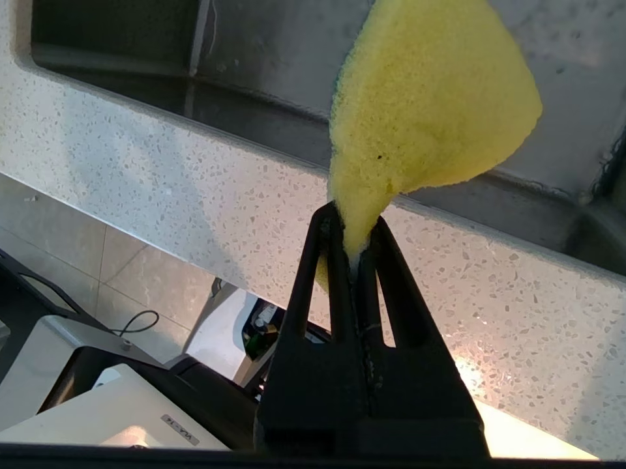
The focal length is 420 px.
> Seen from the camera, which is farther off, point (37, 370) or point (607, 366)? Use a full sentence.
Comparing point (607, 366) and point (37, 370), the more distant object is point (37, 370).
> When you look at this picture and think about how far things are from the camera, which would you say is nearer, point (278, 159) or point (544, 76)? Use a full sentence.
Looking at point (278, 159) and point (544, 76), what sits nearer the lens is point (278, 159).
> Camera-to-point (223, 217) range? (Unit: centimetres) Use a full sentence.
The estimated depth of point (223, 217) from the camera is 30.0 centimeters.
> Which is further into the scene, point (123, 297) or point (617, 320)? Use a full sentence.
Between point (123, 297) and point (617, 320), the more distant from the lens is point (123, 297).
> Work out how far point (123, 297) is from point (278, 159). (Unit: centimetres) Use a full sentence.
The distance separating point (123, 297) and point (278, 159) is roughly 158.4 centimeters.
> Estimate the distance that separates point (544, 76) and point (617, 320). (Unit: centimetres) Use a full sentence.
In the real scene, point (544, 76) and point (617, 320) are separated by 26.5 centimeters, point to point.
